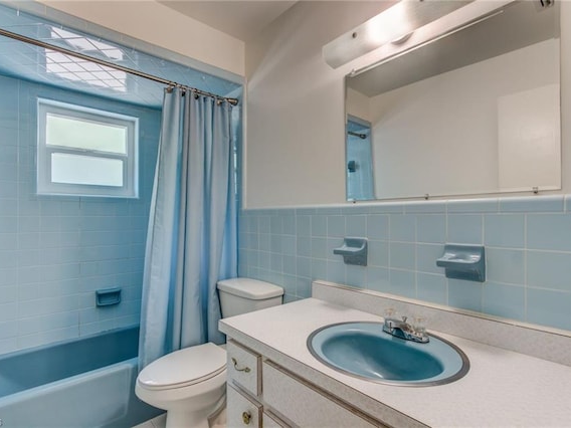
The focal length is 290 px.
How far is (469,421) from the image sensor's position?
0.55m

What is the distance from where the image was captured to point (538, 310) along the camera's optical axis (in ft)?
2.72

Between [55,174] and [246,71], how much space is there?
1547 mm

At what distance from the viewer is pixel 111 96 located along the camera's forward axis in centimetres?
216

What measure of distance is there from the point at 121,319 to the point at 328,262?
1.80 metres

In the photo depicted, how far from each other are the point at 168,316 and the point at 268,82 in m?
1.56

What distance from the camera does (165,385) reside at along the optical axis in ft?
4.11

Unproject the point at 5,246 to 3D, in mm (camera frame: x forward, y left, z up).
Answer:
(1816, 1805, -210)

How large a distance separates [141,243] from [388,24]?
2237mm

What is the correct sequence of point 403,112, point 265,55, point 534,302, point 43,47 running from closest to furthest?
point 534,302
point 403,112
point 43,47
point 265,55

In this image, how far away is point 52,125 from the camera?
2031 mm

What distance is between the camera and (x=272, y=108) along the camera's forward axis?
1.75m

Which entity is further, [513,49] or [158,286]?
[158,286]

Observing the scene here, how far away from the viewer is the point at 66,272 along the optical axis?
201cm

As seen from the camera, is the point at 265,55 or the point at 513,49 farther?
the point at 265,55

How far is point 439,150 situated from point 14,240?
2492mm

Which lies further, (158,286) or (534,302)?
(158,286)

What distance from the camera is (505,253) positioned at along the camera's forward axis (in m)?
0.89

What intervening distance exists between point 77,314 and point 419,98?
250cm

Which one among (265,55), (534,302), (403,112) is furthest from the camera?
(265,55)

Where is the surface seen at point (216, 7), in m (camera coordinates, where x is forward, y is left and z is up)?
(1.63, 0.39, 1.18)

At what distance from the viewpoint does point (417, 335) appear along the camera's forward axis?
91 cm

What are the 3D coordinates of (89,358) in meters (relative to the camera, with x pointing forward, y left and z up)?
(2.01, 1.39, -1.02)
